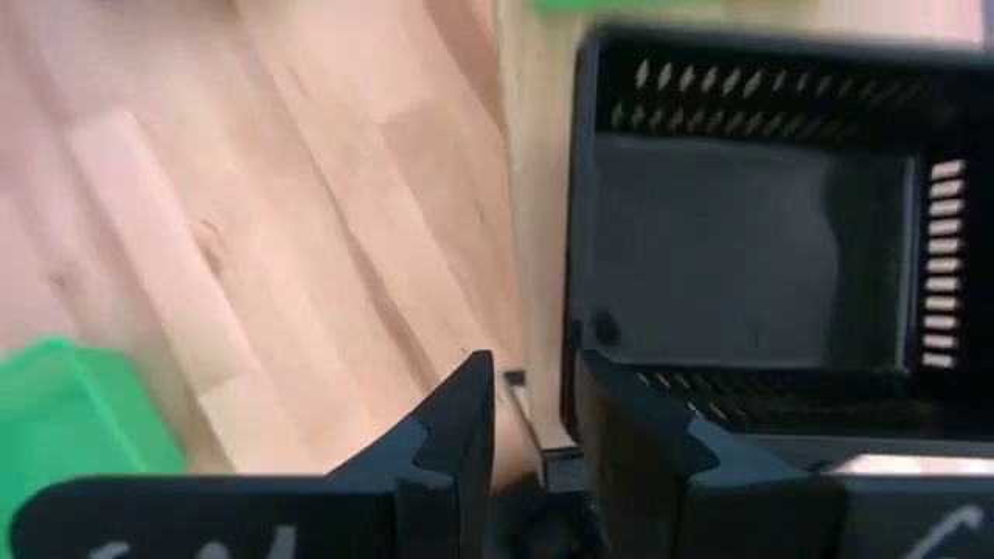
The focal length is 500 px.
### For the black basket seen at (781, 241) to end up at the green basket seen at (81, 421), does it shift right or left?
left

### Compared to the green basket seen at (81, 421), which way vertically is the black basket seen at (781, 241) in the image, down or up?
up

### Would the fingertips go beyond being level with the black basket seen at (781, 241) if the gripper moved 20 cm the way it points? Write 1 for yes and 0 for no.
1

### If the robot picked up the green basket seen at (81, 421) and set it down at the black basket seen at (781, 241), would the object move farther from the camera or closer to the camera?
closer

